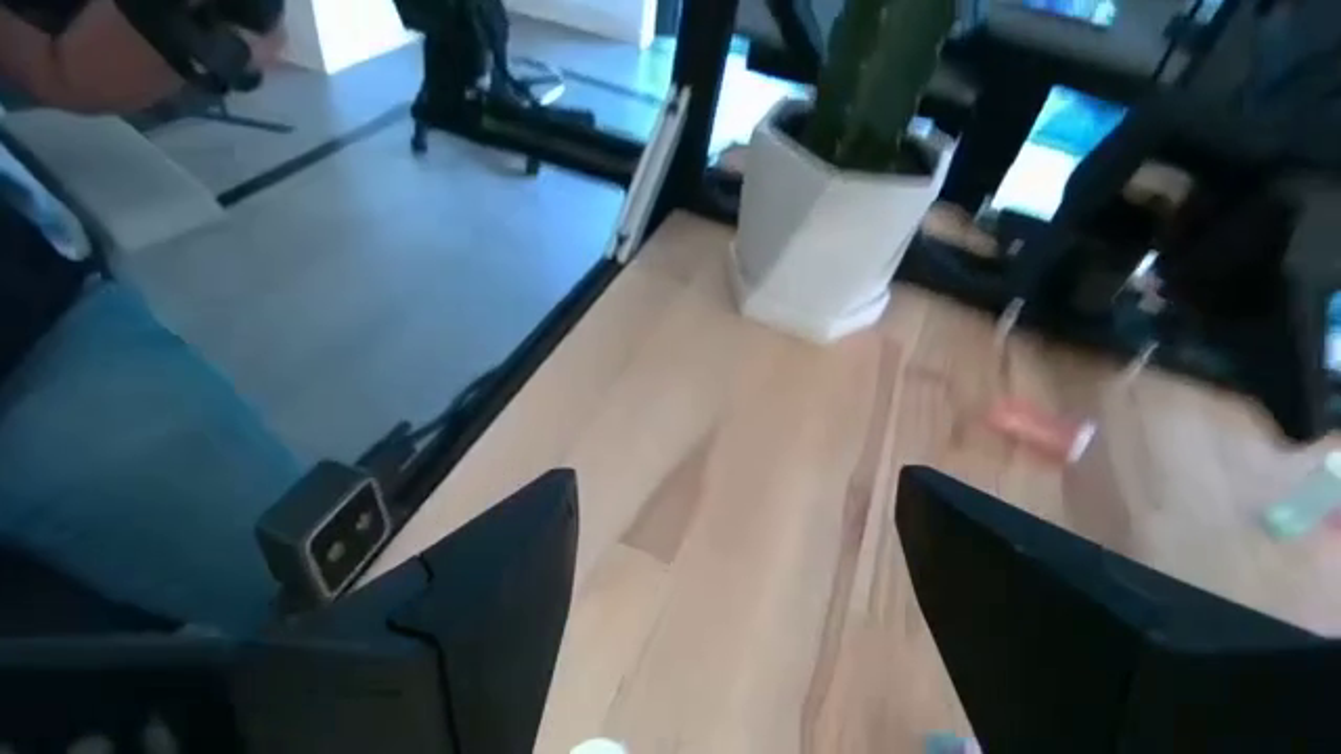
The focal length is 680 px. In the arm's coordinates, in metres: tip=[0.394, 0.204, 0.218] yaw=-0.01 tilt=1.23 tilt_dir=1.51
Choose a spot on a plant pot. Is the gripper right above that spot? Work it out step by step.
Plant pot: at (824, 237)
Going straight down, the gripper lands: below the image
Error right in the image ≈ 0.101 m
Error up in the image ≈ 0.336 m
Image right, in the arm's axes = (cos(yaw), sin(yaw)) = (cos(-0.01), sin(-0.01)) = (1.000, -0.010)
Image up, in the arm's axes = (-sin(yaw), cos(yaw)) = (0.010, 1.000)
Move = error right × image right + error up × image up = 0.101 × (1.000, -0.010) + 0.336 × (0.010, 1.000) = (0.104, 0.335) m
Target = tip + move = (0.394, 0.204) + (0.104, 0.335) = (0.498, 0.539) m
Distance to move = √(0.104² + 0.335²) = 0.351 m
Lined up (within 0.02 m)? 0.351 ≥ 0.02, so no
